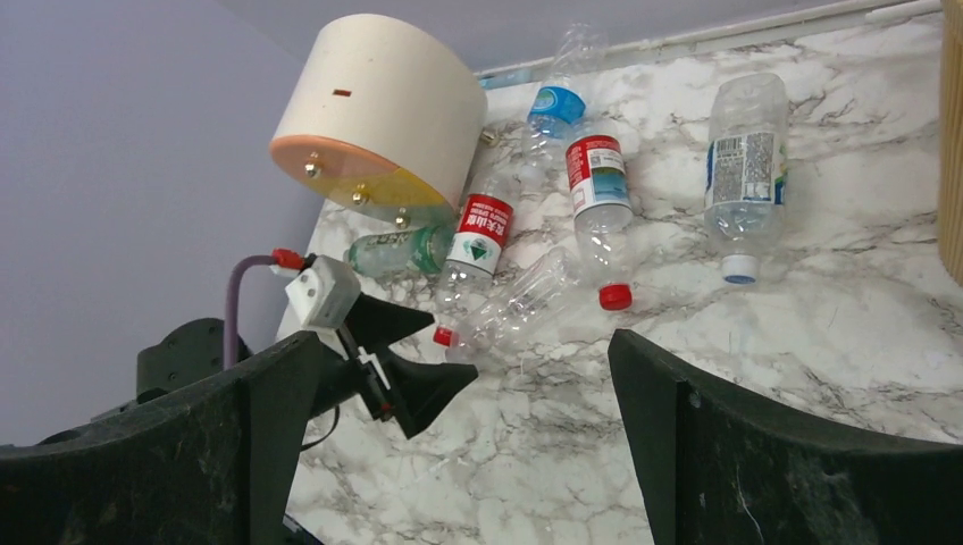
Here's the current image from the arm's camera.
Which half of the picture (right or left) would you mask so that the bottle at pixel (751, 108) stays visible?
left

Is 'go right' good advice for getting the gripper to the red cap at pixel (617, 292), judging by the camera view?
yes

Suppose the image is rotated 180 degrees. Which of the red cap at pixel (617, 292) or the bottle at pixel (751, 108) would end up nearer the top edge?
the red cap

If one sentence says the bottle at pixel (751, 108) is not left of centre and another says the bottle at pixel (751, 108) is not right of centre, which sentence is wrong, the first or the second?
the second

